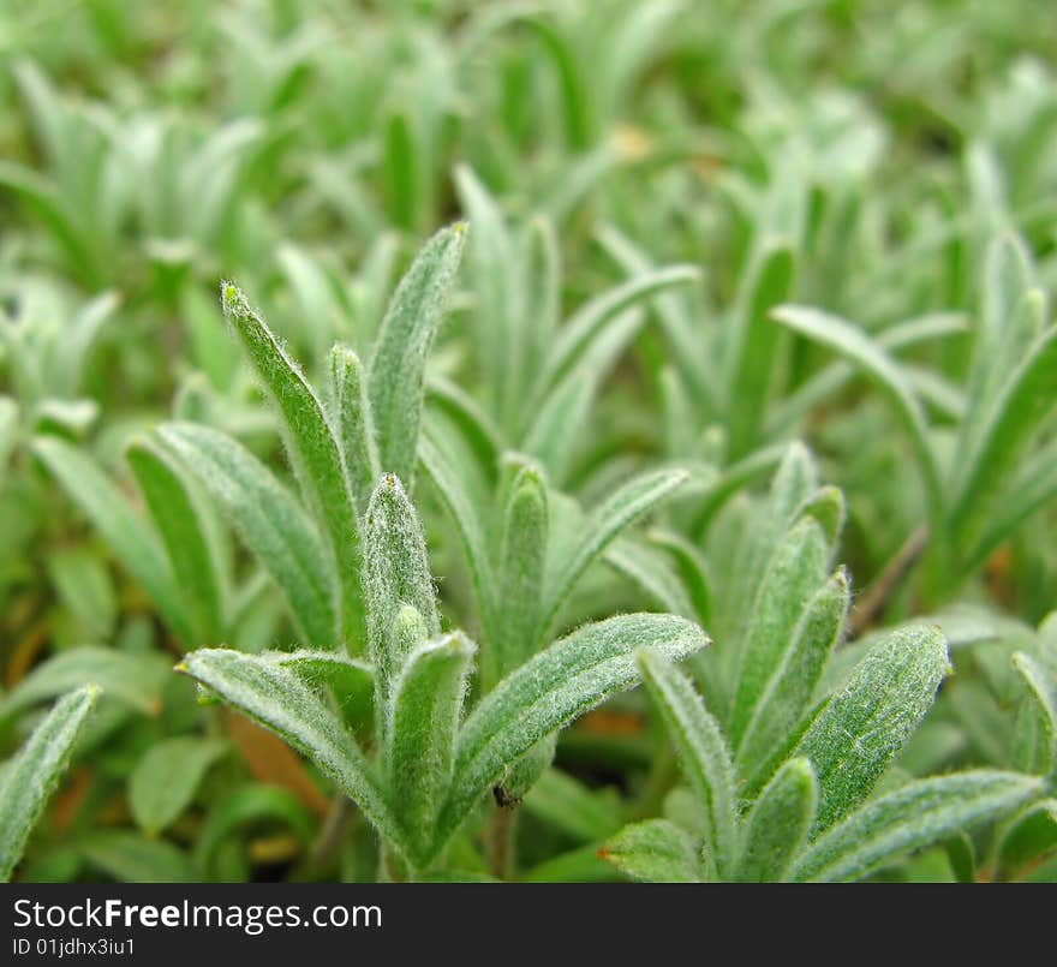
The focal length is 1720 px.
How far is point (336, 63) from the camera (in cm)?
21.3
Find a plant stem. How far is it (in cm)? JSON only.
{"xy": [502, 841], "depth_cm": 13.5}
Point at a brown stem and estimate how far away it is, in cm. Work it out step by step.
Position in the image: (887, 583)
Edges: (849, 636), (926, 527)
Size in the image = sqrt((926 - 849)^2 + (636 - 527)^2) = 133 px
True size: about 1.2 cm
Distance from the camera = focal length * true size / size in the image = 1720 * 1.2 / 133 = 15.5 cm
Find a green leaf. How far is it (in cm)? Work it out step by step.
Position in the image: (308, 452)
Edges: (228, 282), (358, 639)
Size in the image = sqrt((358 - 228)^2 + (639 - 282)^2) = 380 px
True size: about 2.6 cm
Distance from the camera = focal length * true size / size in the image = 1720 * 2.6 / 380 = 11.8 cm
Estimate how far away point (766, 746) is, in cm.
12.5
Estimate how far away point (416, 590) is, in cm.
11.7
